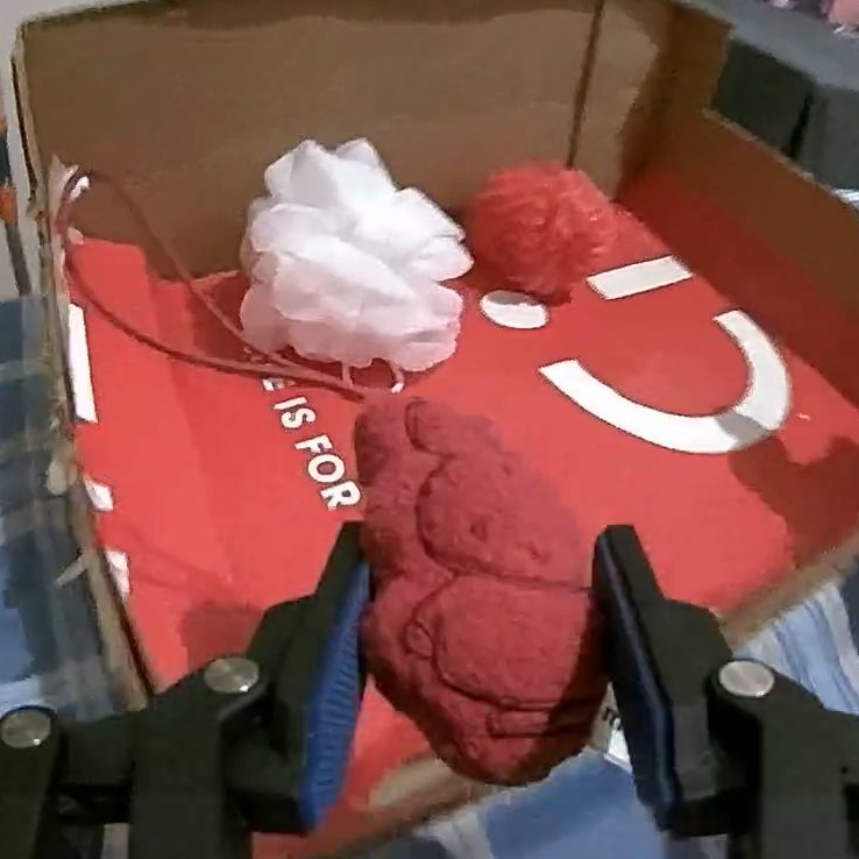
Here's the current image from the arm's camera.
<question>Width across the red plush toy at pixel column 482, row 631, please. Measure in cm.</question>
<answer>3.2 cm</answer>
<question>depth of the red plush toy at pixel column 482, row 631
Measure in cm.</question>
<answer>9.3 cm</answer>
